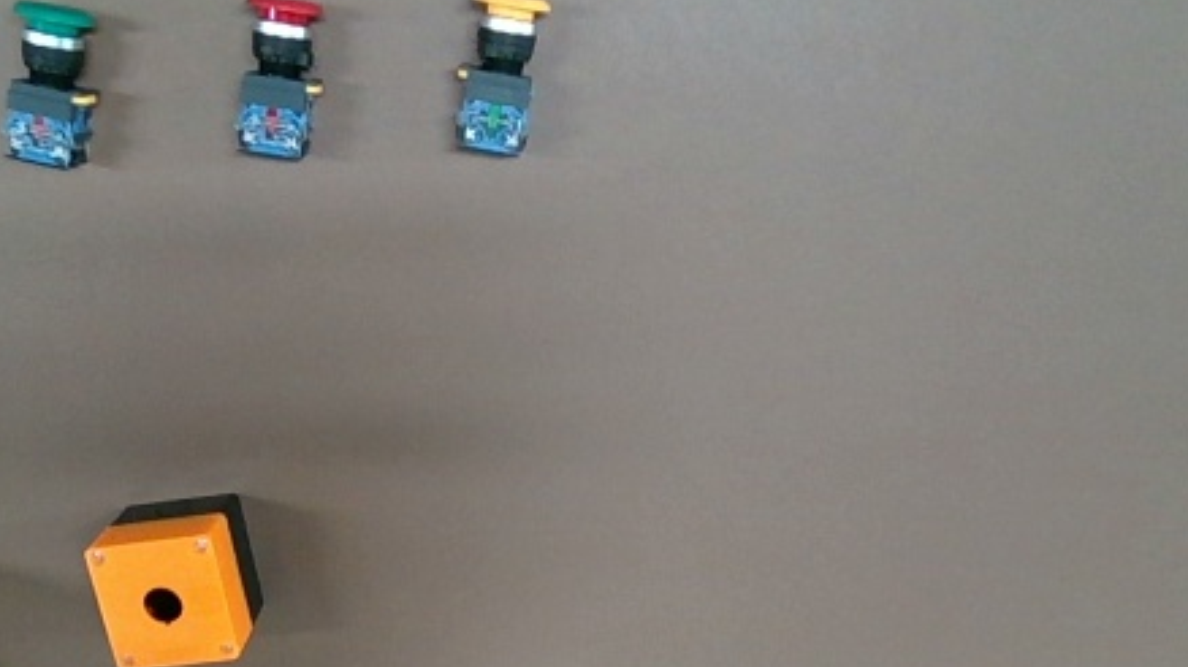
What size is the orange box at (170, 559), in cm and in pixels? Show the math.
True span ≈ 9.7 cm
Endpoints: (163, 502), (185, 666)
Span in pixels = √((185 − 163)² + (666 − 502)²) = 165 px
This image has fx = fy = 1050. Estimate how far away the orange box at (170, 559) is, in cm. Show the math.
Distance = focal length × true span ÷ span in pixels = 1050 × 9.7 ÷ 165 = 61.7 cm
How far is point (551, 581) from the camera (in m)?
0.642
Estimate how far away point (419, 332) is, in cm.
59.3
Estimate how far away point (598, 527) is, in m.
0.630
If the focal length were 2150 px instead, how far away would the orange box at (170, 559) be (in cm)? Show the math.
Distance = focal length × true span ÷ span in pixels = 2150 × 9.7 ÷ 165 = 126.4 cm
